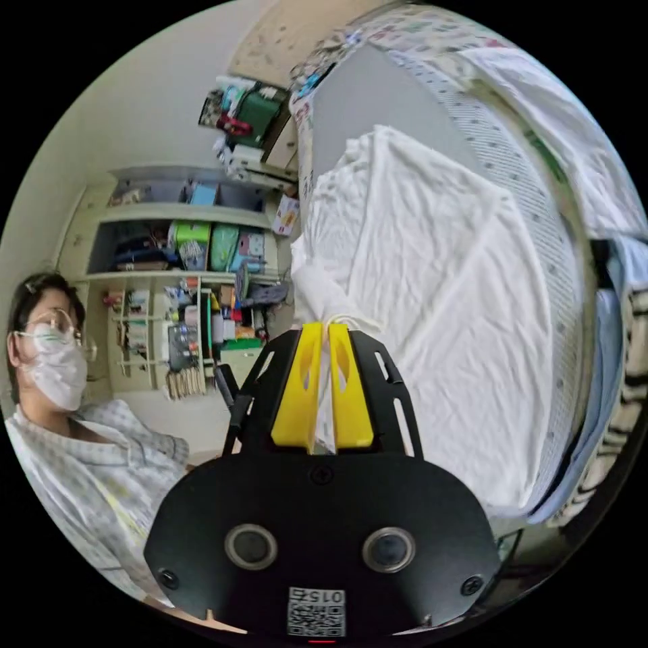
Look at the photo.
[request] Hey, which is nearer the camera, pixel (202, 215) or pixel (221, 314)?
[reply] pixel (202, 215)
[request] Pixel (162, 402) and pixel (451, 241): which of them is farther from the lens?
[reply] pixel (162, 402)
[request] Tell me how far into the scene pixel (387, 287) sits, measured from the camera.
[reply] 0.26 m
